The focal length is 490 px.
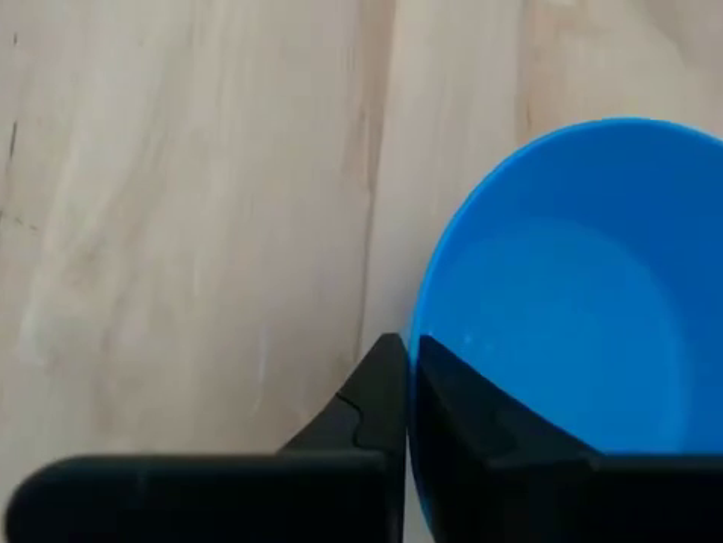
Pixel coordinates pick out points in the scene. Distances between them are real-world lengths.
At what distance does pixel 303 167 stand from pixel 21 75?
3.45 inches

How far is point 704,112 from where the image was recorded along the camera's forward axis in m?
0.193

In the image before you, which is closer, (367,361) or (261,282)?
(367,361)

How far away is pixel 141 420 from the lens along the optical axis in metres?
0.131

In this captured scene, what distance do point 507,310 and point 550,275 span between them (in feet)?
0.057

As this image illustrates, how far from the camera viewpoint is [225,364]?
13.8cm

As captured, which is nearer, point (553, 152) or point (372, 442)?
point (372, 442)

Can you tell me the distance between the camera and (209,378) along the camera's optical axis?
5.37 inches

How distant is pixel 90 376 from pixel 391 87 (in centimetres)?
12.9

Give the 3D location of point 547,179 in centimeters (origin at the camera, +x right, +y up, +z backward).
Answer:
(4.9, 2.4, -12.9)

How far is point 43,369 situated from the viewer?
129 mm

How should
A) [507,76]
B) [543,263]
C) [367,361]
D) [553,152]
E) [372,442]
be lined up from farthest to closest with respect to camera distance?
1. [507,76]
2. [543,263]
3. [553,152]
4. [367,361]
5. [372,442]

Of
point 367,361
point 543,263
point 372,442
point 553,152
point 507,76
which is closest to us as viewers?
point 372,442

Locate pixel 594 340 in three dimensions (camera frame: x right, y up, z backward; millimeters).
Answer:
(68, -20, -143)

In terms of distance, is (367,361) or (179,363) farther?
(179,363)

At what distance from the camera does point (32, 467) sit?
4.86 inches

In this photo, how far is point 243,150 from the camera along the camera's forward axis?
153 mm

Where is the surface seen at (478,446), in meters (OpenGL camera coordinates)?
(0.015, -0.022, -0.062)

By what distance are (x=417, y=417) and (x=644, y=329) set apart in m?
0.091

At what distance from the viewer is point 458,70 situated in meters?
0.176

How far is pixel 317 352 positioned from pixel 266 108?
0.080 meters

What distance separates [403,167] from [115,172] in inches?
3.48

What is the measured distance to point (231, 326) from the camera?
0.141 m
